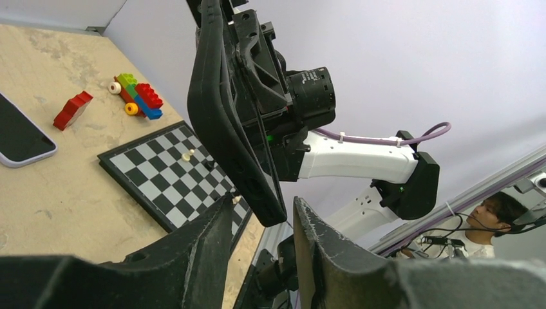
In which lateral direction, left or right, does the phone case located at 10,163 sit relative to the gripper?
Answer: Easy: left.
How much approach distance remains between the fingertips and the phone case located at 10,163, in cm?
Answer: Estimated 16.7 centimeters.
